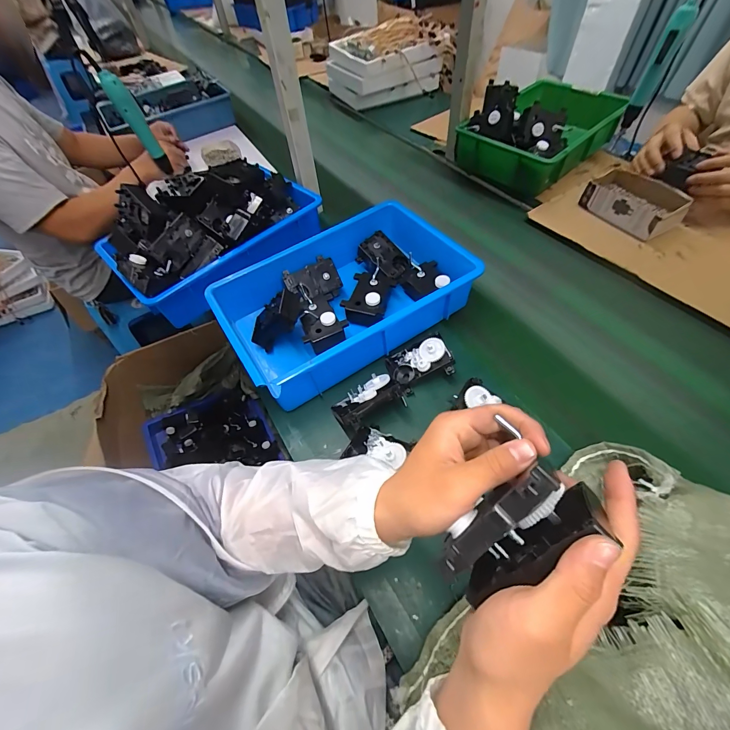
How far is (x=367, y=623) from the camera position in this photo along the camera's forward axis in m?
0.46

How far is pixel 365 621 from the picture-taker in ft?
1.50

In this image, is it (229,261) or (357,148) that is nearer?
(229,261)

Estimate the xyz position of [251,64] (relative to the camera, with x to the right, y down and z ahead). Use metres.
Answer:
(-0.600, -1.593, 1.802)

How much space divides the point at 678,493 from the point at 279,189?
81.8 centimetres

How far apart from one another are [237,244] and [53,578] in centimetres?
59.3

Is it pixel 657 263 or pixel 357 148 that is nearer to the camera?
pixel 657 263

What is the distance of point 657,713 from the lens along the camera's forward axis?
0.26 m

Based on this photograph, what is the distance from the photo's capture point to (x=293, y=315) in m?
0.57

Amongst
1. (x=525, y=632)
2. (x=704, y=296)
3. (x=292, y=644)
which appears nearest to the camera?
(x=525, y=632)

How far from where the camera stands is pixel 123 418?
110.1 centimetres

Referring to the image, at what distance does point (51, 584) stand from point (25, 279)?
2174 mm

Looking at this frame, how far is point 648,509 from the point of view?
36.9cm

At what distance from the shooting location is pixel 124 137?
0.90m

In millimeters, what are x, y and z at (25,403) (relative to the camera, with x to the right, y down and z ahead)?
(-1602, 179, 1611)

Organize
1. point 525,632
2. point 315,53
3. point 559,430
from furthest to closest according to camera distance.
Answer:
point 315,53 > point 559,430 > point 525,632

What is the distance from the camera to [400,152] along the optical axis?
1.04 meters

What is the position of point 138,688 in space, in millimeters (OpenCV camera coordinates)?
(-128, 183, 195)

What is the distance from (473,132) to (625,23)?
1.52m

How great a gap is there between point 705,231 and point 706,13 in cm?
173.7

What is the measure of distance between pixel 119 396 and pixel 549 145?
1381mm

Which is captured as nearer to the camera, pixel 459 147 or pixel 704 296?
pixel 704 296

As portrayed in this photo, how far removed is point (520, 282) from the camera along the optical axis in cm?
64.5
